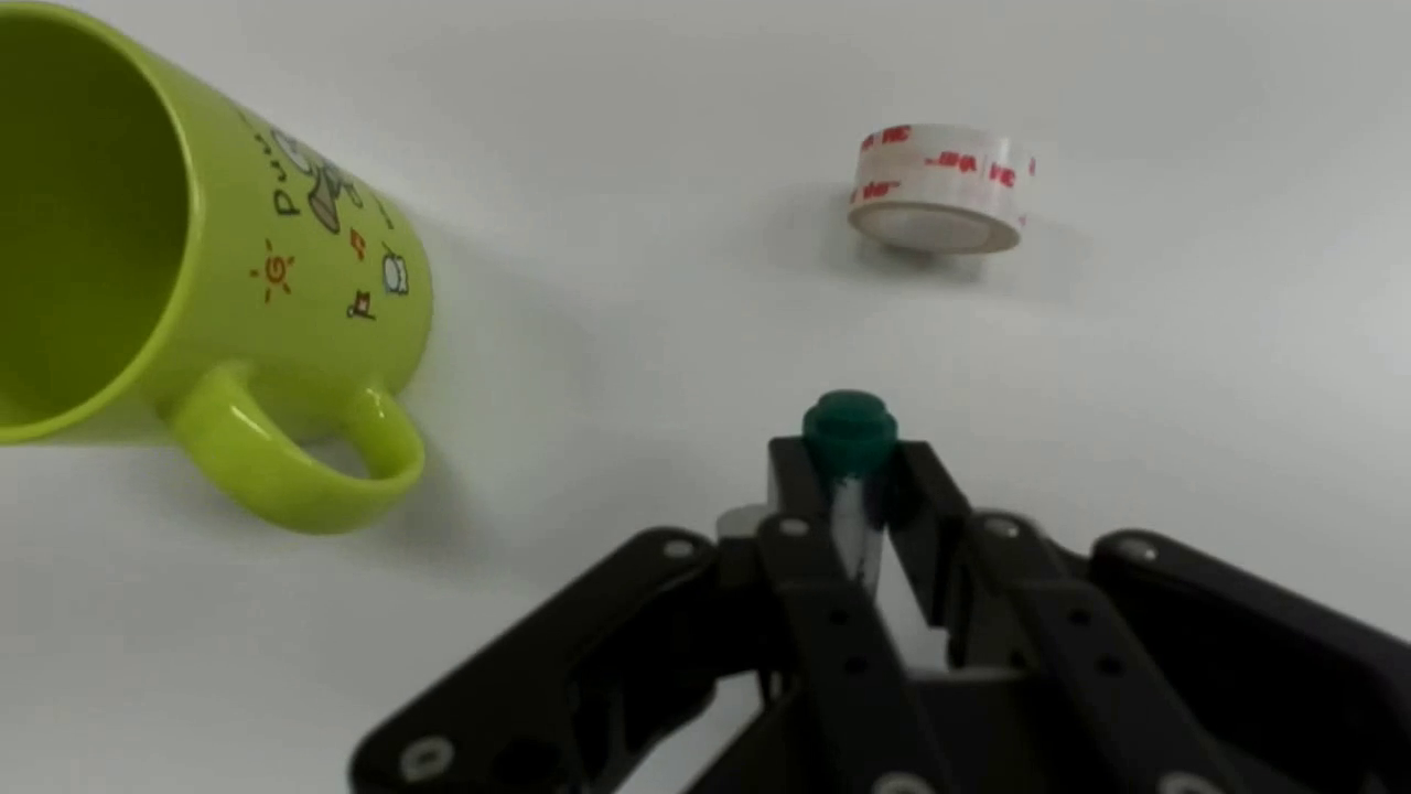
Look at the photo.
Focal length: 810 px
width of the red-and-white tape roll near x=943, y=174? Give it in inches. 1.6
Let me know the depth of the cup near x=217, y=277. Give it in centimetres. 15.3
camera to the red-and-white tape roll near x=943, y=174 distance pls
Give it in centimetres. 18.4
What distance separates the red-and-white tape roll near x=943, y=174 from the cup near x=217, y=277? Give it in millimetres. 152
